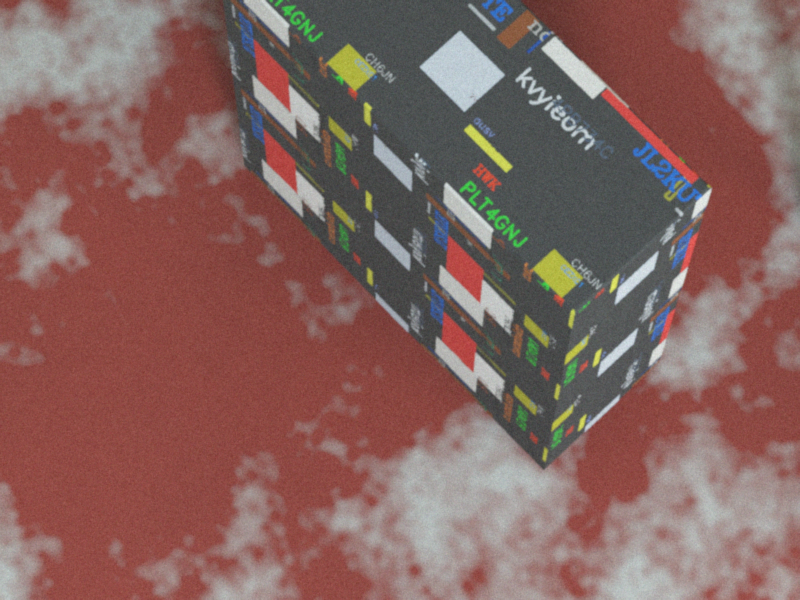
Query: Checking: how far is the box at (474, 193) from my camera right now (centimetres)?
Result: 106.1 centimeters
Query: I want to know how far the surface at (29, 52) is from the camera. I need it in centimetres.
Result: 130.0 centimeters
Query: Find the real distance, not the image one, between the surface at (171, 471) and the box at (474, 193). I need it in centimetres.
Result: 24.2 centimeters
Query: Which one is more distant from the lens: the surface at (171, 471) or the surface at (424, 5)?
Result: The surface at (171, 471)
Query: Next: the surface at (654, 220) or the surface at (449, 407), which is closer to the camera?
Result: The surface at (654, 220)
